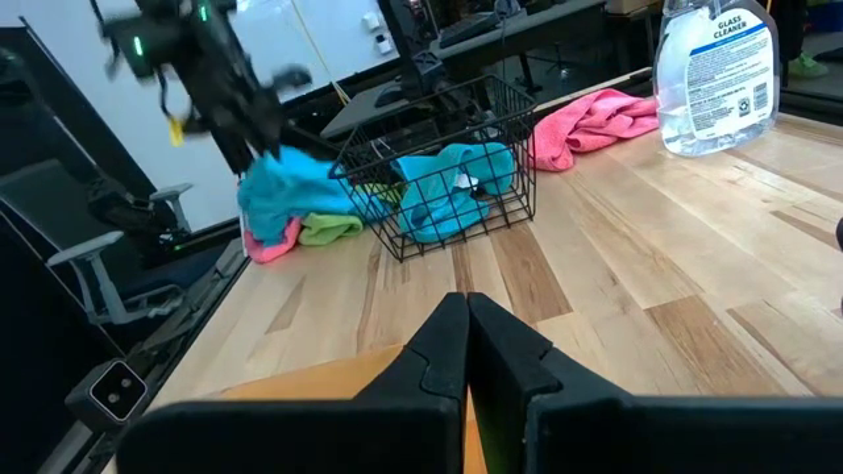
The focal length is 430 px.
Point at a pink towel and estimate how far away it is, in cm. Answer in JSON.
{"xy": [610, 116], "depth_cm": 59.8}
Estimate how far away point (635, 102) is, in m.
0.612
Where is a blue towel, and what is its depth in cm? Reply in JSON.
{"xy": [431, 221], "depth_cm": 47.8}
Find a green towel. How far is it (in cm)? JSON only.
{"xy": [326, 228], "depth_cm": 62.0}
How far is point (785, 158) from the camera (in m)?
0.412
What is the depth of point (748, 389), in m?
0.232
